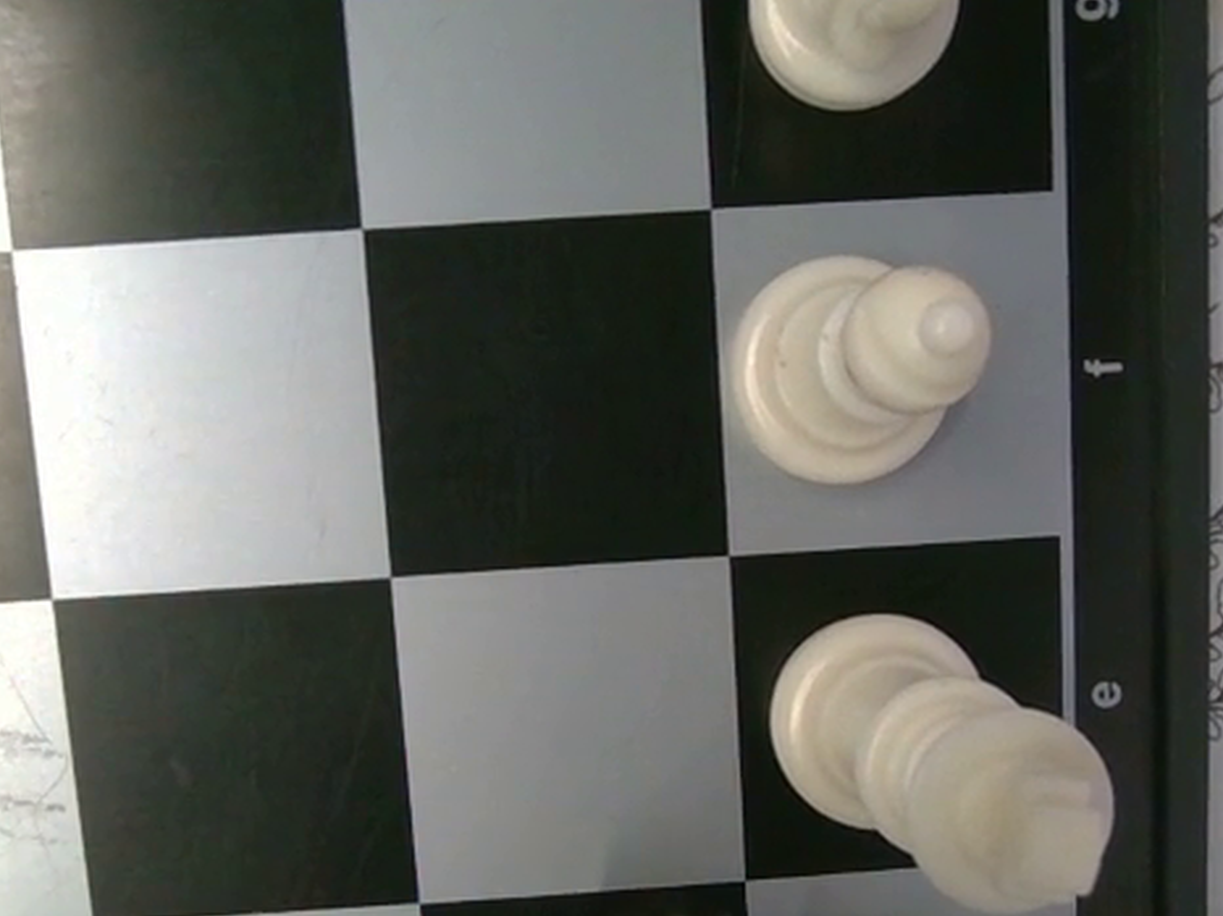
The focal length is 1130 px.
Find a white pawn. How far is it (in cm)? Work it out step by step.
Position in the image: (854, 35)
Edges: (757, 45), (946, 45)
Size in the image = 946 - 757 = 189 px
Actual size ~ 1.6 cm
Distance from the camera = focal length * actual size / size in the image = 1130 * 1.6 / 189 = 9.6 cm
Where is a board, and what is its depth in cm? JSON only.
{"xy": [174, 570], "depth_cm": 10.5}
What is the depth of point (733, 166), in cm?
10.2
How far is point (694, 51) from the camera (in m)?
0.101
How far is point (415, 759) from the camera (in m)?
0.108
